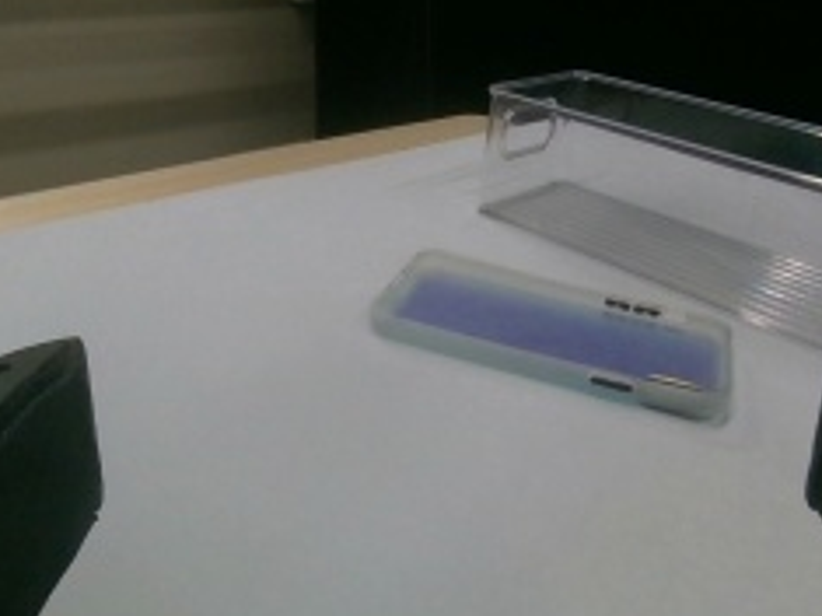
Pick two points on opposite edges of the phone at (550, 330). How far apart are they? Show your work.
True size ≈ 14.9 cm
Edge pixels: (384, 290), (730, 375)
Apparent size = √((730 − 384)² + (375 − 290)²) = 356 px
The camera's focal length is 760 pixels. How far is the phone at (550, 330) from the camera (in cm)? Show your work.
Depth = focal length × true size / apparent size = 760 × 14.9 / 356 = 31.8 cm
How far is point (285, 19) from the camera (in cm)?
176.3
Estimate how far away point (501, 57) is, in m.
1.242
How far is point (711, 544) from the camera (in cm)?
22.3
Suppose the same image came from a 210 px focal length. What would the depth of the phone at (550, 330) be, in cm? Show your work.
Depth = focal length × true size / apparent size = 210 × 14.9 / 356 = 8.8 cm
